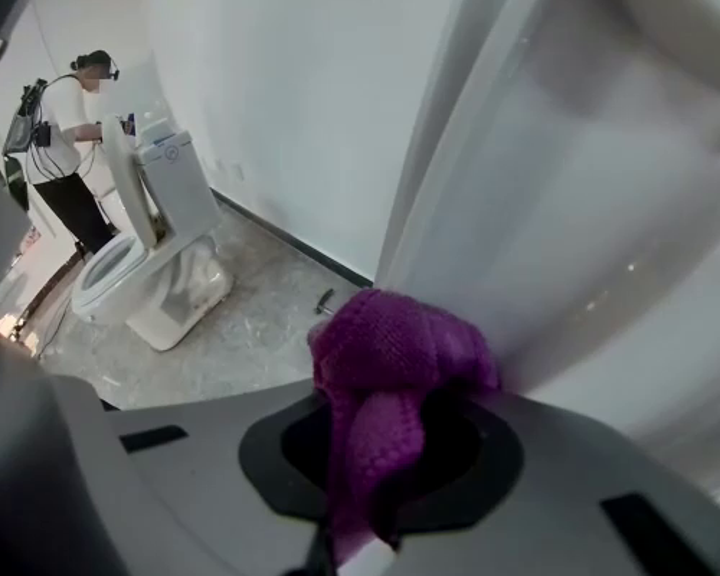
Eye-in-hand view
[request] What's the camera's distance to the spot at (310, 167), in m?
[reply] Approximately 0.677 metres.
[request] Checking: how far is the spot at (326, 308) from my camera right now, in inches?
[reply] The camera is 38.1 inches from the spot at (326, 308).
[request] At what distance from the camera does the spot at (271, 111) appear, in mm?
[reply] 592 millimetres or so.
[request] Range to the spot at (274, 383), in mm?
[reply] Close to 798 millimetres.
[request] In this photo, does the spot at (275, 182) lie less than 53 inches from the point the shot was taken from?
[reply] yes
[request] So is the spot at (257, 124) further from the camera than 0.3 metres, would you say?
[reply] yes
